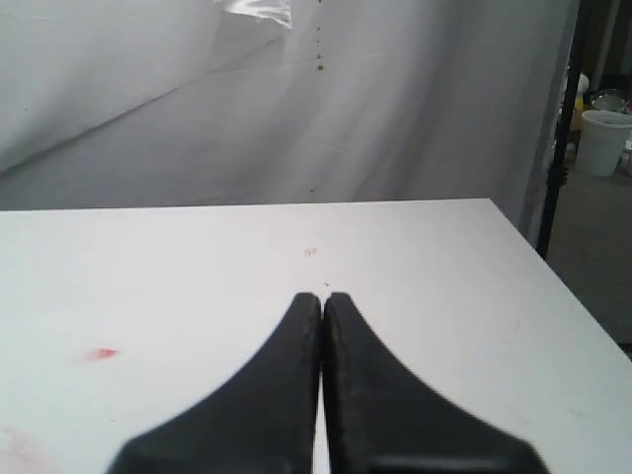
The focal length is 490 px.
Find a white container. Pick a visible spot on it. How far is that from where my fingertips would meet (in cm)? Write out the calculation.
Where the fingertips would meet: pixel (321, 354), depth ~ 12.0 cm
White container: pixel (604, 128), depth ~ 247.0 cm
Ahead = object depth - fingertip depth = 247.0 - 12.0 = 235.0 cm
Right of the fingertips ~ 145.5 cm
Down from the fingertips ~ -47.8 cm
Straight-line distance = sqrt(ahead**2 + right**2 + down**2) = sqrt(235.0**2 + 145.5**2 + (-47.8)**2) = 280.5 cm
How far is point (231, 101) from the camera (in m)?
0.928
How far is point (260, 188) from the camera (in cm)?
102.3
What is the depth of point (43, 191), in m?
0.955
